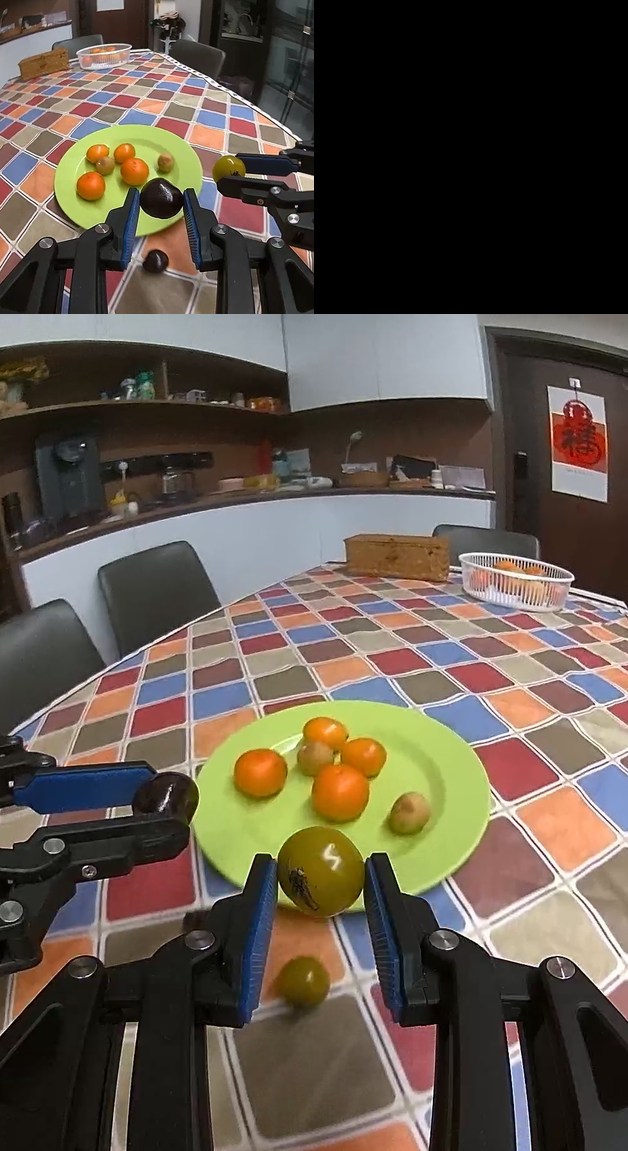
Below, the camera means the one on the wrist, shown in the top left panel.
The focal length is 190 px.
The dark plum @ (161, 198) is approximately 1 inch in width.
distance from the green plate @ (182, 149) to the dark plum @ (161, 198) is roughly 8 inches
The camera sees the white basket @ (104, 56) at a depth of 28 inches.
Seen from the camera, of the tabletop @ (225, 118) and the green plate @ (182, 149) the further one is the tabletop.
